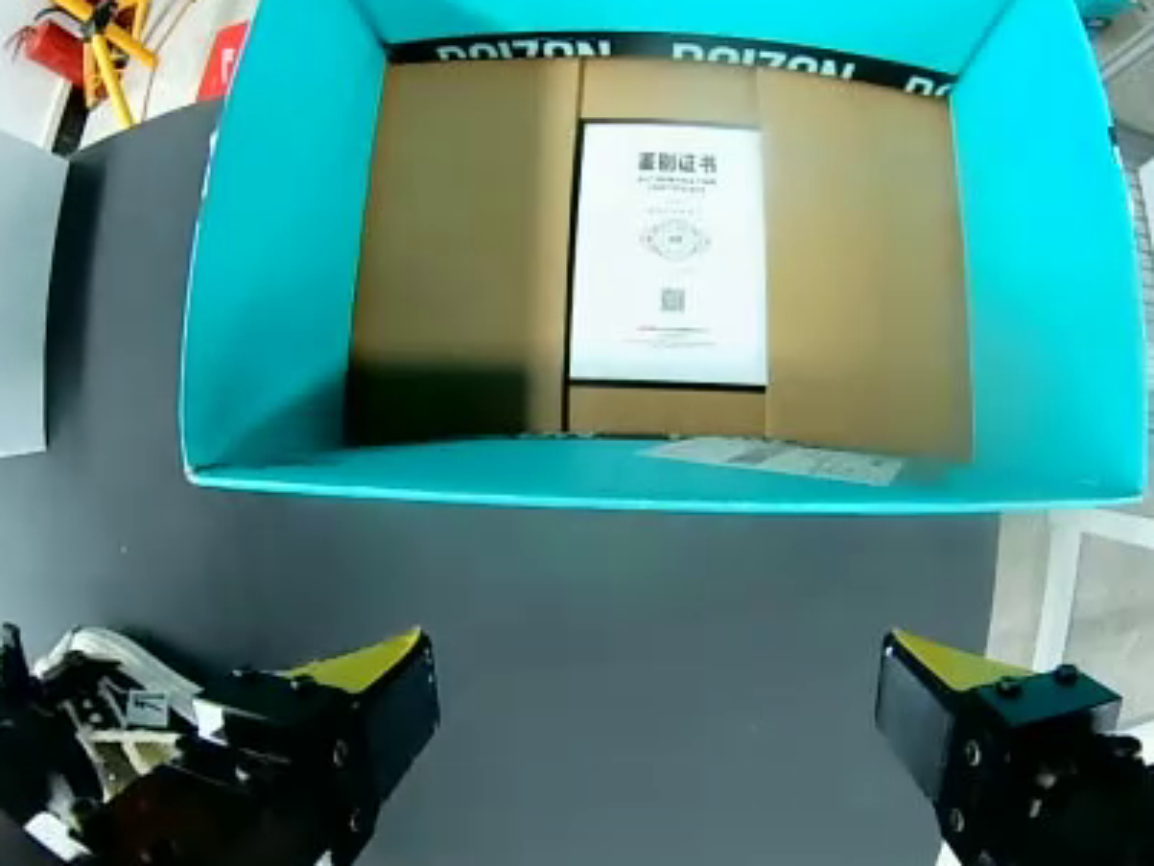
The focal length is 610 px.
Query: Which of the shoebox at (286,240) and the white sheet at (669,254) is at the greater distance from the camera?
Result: The white sheet.
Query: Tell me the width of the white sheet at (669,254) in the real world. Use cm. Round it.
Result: 11 centimeters.
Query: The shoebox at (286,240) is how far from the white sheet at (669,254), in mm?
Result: 216 millimeters.
